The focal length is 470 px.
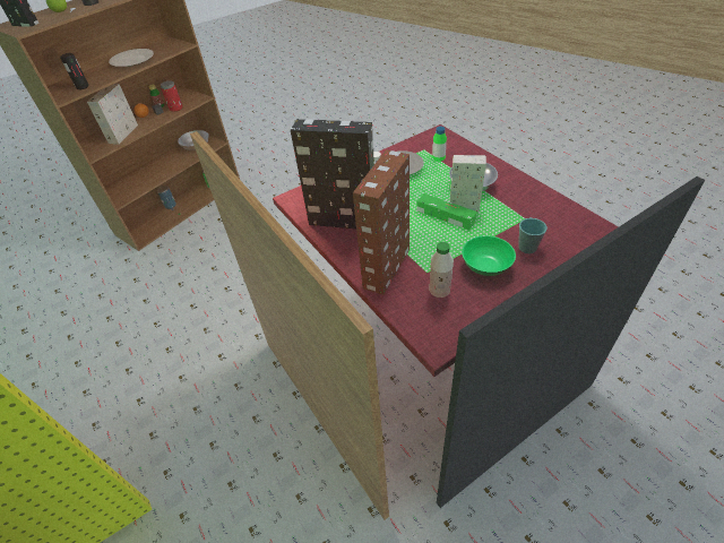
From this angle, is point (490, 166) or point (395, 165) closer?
point (395, 165)

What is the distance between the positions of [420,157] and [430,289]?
58.6cm

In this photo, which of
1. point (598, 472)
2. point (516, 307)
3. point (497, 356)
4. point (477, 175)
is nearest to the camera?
point (516, 307)

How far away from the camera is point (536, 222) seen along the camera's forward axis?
4.118ft

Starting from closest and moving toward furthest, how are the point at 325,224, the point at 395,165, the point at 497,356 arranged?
1. the point at 497,356
2. the point at 395,165
3. the point at 325,224

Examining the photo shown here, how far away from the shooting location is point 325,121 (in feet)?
3.96

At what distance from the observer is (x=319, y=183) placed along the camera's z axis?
1294mm

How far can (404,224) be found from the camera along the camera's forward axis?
120.0cm

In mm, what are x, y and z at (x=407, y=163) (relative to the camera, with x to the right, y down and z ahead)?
(107, -252, 1093)

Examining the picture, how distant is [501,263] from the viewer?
1.24m

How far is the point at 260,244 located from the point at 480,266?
1.882ft

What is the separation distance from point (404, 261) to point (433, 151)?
0.51m

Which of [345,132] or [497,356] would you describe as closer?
[497,356]

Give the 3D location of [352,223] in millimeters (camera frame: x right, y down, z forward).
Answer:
(-28, -141, 1376)

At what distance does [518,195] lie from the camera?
57.03 inches

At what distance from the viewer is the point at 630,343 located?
6.102 ft

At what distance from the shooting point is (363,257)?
113.3 centimetres

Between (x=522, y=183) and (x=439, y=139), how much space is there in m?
0.30

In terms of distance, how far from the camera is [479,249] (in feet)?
4.18

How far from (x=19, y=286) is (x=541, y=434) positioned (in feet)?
8.13

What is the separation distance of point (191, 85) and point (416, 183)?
1612mm

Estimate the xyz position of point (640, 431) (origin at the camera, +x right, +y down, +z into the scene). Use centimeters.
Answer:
(96.2, 55.2, 161.5)
